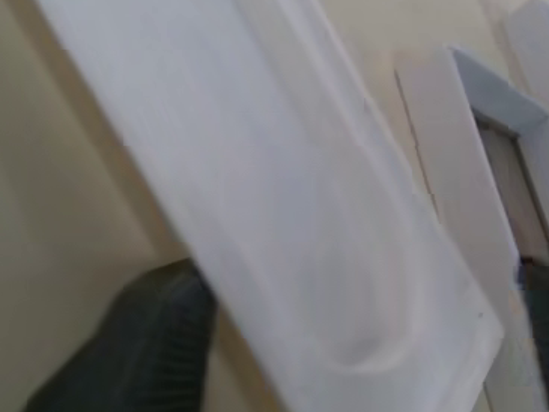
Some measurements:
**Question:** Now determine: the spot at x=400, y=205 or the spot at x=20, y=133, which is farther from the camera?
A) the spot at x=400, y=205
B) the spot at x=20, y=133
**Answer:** A)

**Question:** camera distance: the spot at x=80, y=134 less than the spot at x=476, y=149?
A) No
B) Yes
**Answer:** B)

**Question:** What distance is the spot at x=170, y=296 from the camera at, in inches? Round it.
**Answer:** 3 in

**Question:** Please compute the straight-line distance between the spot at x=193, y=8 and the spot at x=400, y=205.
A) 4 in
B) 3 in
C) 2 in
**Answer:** B)

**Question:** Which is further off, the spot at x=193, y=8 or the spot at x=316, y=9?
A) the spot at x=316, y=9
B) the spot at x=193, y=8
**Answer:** A)

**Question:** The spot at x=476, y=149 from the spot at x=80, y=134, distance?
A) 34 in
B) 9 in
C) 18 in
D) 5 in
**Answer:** D)

